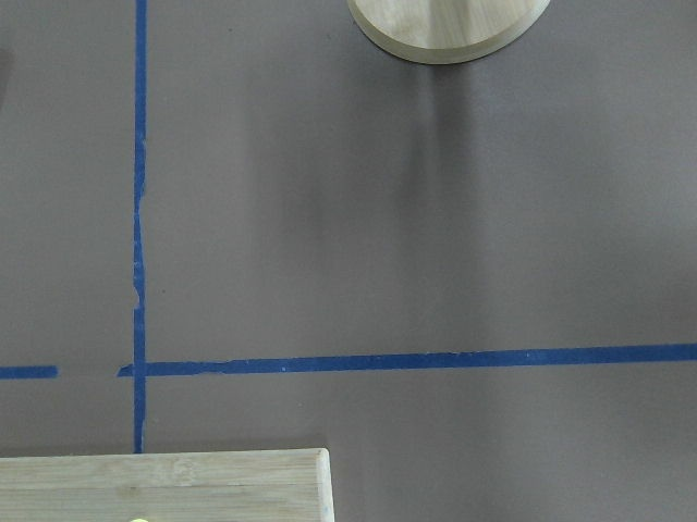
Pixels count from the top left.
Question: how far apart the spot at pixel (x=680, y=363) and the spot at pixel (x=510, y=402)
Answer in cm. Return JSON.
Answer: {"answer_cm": 10.2}

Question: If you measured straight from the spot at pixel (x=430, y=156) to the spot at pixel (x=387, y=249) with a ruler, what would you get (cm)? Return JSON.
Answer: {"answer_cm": 7.1}

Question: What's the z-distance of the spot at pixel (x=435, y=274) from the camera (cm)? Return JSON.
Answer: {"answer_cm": 33.6}

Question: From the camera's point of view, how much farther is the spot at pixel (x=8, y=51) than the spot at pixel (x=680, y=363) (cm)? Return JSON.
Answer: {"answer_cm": 13.4}

